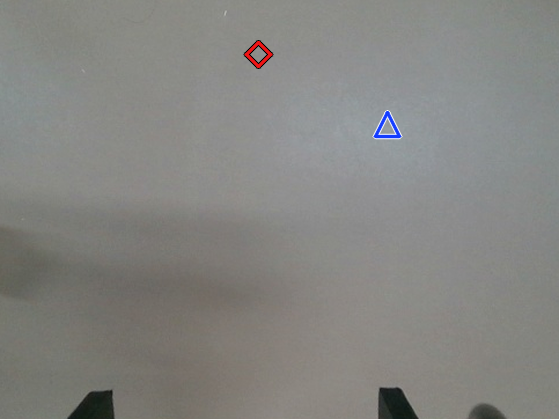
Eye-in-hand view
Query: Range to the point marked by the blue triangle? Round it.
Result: 60cm.
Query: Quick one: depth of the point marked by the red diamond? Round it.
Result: 60cm.
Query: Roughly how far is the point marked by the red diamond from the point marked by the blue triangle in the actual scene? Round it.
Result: 19cm.
